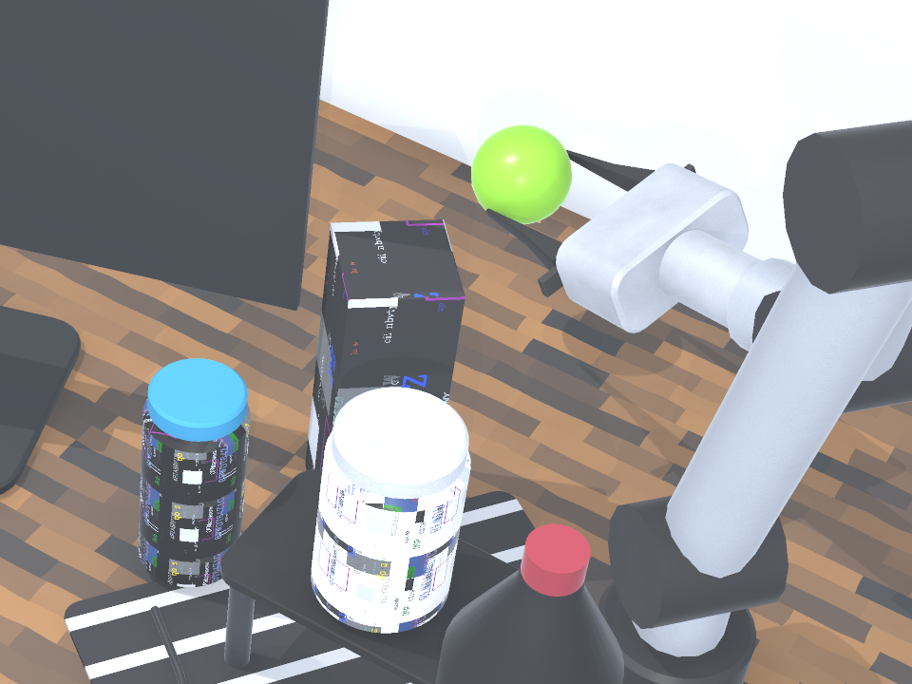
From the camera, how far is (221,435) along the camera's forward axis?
51.00 inches

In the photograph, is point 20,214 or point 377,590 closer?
point 377,590

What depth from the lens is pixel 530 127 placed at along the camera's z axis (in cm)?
148.1

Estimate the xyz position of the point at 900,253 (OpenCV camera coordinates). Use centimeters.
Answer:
(20.1, -4.0, 101.6)

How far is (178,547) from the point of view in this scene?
4.431 feet

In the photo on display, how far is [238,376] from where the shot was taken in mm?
1316

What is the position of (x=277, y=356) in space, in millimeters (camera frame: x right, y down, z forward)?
(-123, 10, 1546)

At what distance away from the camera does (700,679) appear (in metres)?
1.332

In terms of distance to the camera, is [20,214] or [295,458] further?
[295,458]

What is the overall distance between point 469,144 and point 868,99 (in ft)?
1.100

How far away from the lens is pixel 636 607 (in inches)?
51.85

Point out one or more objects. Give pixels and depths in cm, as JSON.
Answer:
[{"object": "jar", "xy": [389, 509], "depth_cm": 119.4}]

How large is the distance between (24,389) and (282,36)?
0.368 m

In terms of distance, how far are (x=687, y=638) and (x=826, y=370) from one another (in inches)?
10.84

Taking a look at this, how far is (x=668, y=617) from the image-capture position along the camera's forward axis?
4.238 ft

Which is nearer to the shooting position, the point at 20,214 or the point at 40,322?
the point at 20,214

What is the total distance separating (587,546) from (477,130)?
72.7 centimetres

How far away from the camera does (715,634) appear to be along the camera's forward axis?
133.9 cm
